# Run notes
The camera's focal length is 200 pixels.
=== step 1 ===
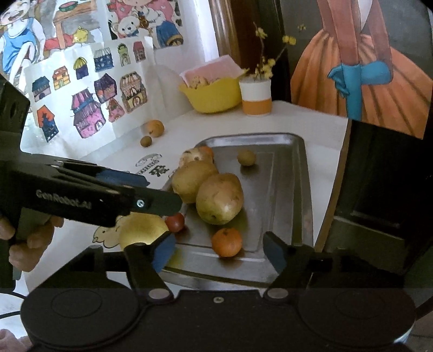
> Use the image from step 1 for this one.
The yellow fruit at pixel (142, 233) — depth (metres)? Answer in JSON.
{"result_m": 0.182}
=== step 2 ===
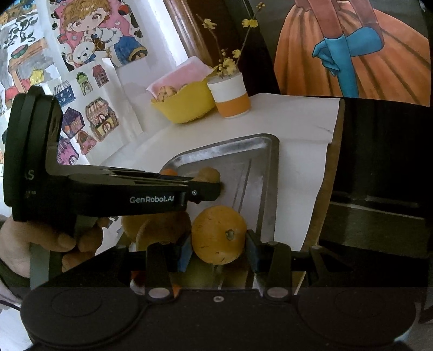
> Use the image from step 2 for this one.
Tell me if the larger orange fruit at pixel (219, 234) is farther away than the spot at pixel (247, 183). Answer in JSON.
{"result": false}
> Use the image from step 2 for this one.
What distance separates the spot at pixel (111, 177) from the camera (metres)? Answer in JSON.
{"result_m": 0.120}
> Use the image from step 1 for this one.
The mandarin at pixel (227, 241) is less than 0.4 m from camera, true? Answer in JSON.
{"result": true}
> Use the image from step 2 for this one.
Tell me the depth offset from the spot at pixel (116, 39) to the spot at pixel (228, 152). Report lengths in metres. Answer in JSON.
{"result_m": -0.082}
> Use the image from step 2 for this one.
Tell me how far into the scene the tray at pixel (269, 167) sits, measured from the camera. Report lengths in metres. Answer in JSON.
{"result_m": 0.228}
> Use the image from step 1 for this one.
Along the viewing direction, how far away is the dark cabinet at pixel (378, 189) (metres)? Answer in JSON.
{"result_m": 0.709}
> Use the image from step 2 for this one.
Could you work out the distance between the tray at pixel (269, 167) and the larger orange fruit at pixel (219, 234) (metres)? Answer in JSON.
{"result_m": 0.126}
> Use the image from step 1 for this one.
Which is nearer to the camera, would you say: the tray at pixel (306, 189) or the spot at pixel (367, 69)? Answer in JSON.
{"result": "tray at pixel (306, 189)"}
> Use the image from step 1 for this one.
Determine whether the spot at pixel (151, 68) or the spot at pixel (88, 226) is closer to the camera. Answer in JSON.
{"result": "spot at pixel (88, 226)"}
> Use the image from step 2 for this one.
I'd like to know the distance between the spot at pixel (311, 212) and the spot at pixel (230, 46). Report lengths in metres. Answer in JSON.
{"result_m": 0.641}
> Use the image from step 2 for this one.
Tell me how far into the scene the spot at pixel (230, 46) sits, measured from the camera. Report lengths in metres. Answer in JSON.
{"result_m": 0.573}
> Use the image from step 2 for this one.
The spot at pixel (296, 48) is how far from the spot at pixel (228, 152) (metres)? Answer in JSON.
{"result_m": 0.523}
